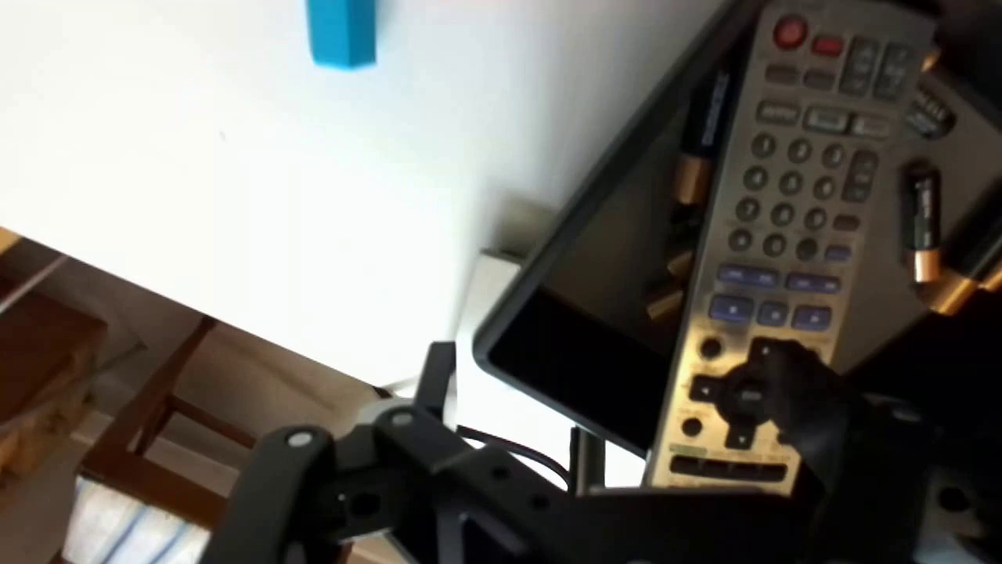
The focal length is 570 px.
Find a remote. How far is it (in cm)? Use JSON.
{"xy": [840, 49], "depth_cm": 14.7}
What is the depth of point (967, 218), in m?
0.189
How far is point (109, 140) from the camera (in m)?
0.246
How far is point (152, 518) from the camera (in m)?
1.025
